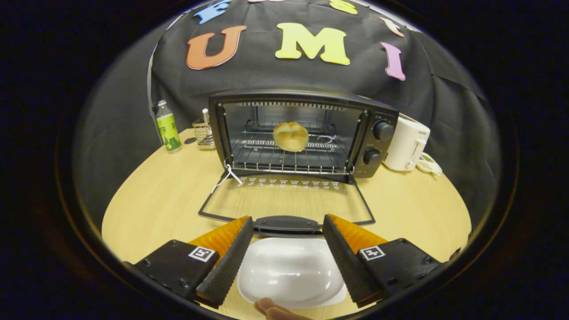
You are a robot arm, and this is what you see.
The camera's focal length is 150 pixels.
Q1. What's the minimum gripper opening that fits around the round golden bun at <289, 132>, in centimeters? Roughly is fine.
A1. 6

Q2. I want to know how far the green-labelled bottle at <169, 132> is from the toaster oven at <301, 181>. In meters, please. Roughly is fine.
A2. 0.45

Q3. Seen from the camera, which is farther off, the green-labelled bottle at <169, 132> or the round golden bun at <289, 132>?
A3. green-labelled bottle

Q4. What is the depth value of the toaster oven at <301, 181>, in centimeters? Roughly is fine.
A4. 30

